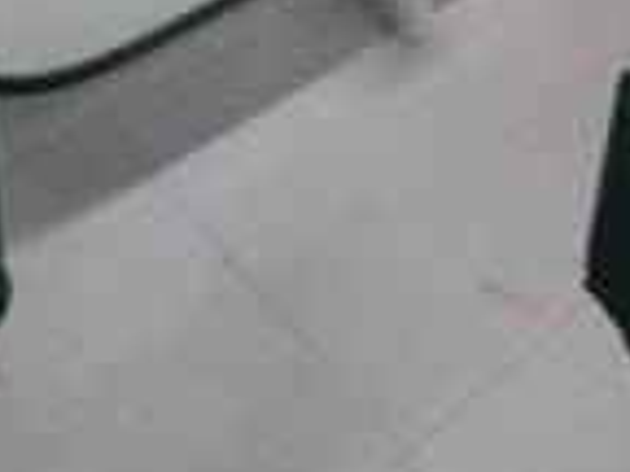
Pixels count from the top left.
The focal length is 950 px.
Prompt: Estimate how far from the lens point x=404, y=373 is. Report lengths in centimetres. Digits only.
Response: 18.0

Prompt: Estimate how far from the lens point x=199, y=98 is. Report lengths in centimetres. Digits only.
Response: 20.6

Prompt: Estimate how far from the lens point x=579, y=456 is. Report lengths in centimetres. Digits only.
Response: 17.8

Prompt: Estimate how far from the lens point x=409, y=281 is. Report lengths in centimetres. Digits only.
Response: 19.1

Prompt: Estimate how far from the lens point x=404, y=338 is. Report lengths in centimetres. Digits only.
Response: 18.4

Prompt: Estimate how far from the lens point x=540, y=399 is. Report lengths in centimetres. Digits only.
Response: 18.3

